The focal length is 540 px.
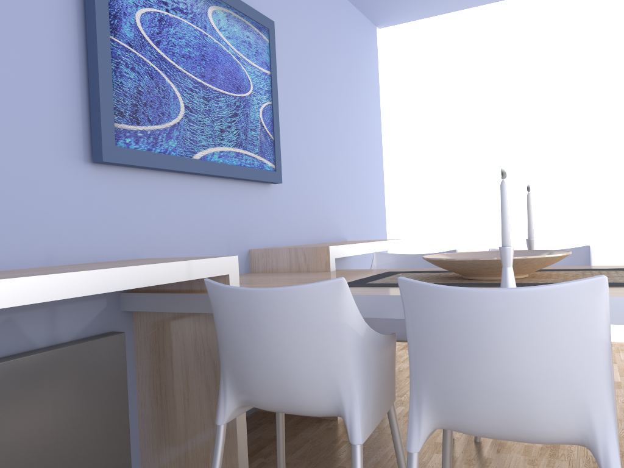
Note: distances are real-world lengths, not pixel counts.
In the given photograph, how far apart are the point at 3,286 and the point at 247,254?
167 cm

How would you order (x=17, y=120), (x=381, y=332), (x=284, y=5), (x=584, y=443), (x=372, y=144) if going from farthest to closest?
1. (x=372, y=144)
2. (x=284, y=5)
3. (x=381, y=332)
4. (x=17, y=120)
5. (x=584, y=443)

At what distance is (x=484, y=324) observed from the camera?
115 centimetres

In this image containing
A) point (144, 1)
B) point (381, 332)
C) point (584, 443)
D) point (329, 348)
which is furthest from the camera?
point (381, 332)

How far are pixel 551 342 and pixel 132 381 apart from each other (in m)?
1.55

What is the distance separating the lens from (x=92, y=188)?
6.35ft

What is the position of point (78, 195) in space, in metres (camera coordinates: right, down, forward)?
(-0.81, -0.13, 1.88)

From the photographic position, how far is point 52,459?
5.44 ft

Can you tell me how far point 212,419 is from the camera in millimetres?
1917

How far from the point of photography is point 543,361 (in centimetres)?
112

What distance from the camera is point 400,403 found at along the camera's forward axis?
2818mm

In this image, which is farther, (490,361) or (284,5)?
(284,5)

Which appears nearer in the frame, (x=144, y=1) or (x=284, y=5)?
(x=144, y=1)

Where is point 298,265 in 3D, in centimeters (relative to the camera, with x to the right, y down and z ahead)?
(-7, 16, 268)

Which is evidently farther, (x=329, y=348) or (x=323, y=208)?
(x=323, y=208)

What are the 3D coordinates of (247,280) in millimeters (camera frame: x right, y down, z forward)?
(-275, 199, 2311)

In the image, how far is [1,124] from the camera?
1641 millimetres

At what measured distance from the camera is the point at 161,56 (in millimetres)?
2182

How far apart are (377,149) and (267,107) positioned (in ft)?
6.27

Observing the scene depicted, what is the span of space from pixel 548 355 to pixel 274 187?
2137 millimetres

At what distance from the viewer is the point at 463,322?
3.85ft

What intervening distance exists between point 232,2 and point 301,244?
55.6 inches

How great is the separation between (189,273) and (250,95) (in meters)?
1.36
